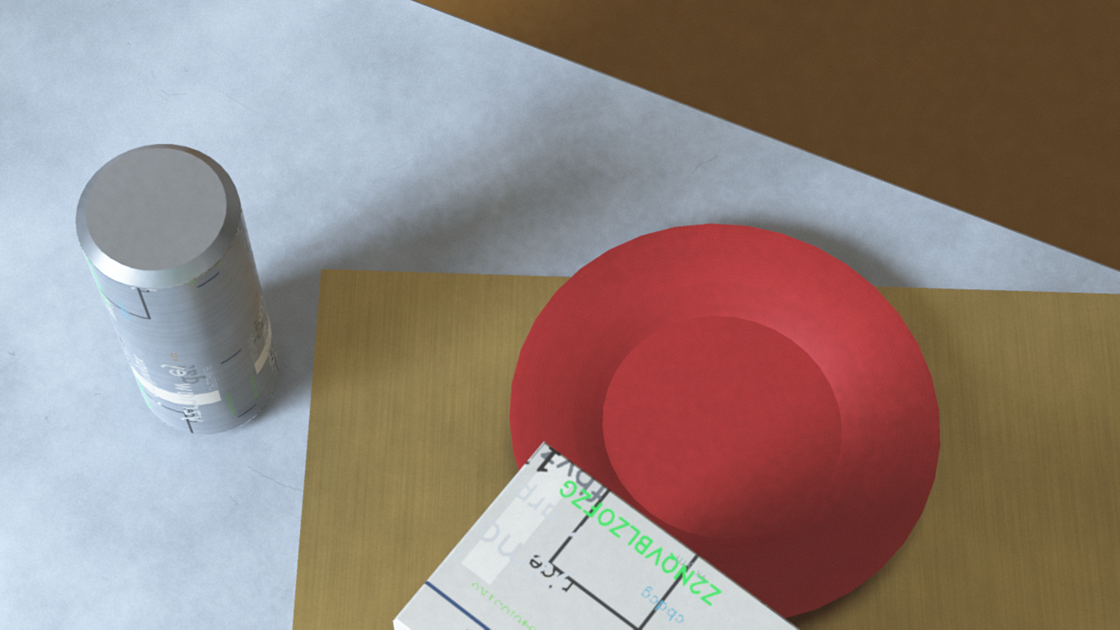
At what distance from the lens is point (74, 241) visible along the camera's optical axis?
76.6 centimetres

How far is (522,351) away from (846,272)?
131mm

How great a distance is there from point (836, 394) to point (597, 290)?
100 mm

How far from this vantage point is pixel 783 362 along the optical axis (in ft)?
2.457

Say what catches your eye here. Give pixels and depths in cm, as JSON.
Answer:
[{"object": "plate", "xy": [738, 404], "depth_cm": 74.1}]

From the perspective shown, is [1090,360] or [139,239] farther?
[1090,360]

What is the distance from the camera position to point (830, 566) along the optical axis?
27.77 inches

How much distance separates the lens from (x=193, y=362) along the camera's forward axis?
2.195ft

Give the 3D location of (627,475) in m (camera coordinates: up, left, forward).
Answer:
(-0.060, -0.025, 0.727)

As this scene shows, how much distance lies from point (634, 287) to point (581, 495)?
21.6cm

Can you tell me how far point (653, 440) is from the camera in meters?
0.733

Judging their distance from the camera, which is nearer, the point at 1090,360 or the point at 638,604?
the point at 638,604

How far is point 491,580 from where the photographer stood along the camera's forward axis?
535 millimetres

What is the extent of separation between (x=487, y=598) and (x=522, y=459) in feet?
0.609

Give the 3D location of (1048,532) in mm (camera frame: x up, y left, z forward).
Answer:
(-82, -184, 727)

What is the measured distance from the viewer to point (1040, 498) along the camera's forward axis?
733 mm

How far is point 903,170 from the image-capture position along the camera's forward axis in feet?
5.298

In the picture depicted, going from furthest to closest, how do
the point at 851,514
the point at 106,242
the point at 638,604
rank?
1. the point at 851,514
2. the point at 106,242
3. the point at 638,604
